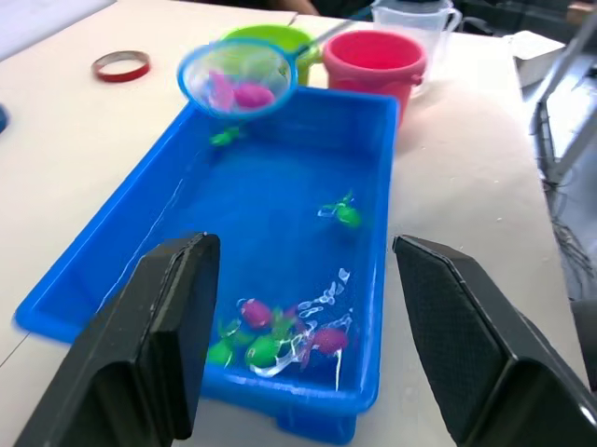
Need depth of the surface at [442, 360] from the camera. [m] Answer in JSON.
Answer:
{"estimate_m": 0.072}
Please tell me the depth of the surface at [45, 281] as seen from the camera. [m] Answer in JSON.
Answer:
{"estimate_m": 0.209}
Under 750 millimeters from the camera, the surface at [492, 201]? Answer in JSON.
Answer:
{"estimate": true}
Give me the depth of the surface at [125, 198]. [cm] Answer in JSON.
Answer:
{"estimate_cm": 26.1}
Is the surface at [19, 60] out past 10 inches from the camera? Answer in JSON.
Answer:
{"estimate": true}
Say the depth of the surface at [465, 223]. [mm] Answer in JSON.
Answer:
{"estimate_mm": 346}
